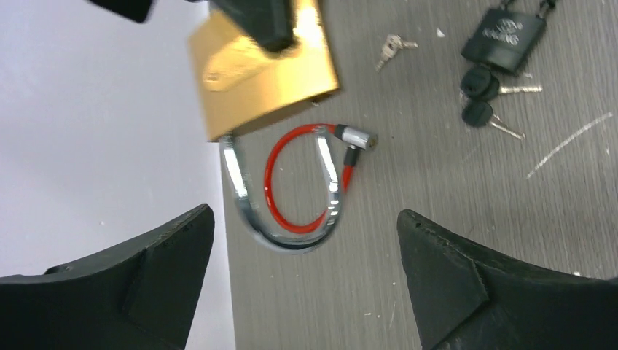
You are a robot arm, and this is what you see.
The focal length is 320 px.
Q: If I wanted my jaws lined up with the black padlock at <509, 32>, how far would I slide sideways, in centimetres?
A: With respect to the gripper tips, the lateral displacement of the black padlock at <509, 32> is 18.6 centimetres to the right.
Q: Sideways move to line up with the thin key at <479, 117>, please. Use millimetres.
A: The horizontal offset in the image from the tool tip to the thin key at <479, 117> is 179 millimetres to the right.
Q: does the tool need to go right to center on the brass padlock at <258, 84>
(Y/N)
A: N
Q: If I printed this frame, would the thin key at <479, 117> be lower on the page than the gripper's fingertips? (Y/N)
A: N.
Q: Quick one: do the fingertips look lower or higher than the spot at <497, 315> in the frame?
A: In the frame, the fingertips appear higher than the spot at <497, 315>.
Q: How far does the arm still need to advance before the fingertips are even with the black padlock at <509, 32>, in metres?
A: Only counting the approach direction, the black padlock at <509, 32> is forward of the fingertip plane by 0.202 metres.
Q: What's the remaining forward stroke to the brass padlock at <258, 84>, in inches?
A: Measured along the approach axis, the fingertips are short of the brass padlock at <258, 84> by 0.9 inches.
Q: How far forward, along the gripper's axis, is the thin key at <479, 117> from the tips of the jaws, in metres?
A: Projected onto the approach axis, the distance from the fingertips to the thin key at <479, 117> comes to 0.172 metres.
